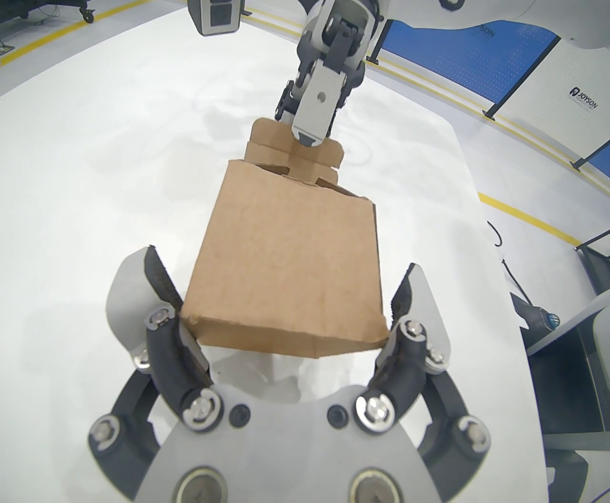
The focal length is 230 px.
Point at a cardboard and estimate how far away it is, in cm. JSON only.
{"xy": [284, 276], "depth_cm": 9.2}
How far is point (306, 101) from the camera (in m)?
0.145
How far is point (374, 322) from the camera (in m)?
0.095
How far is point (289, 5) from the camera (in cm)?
207.1
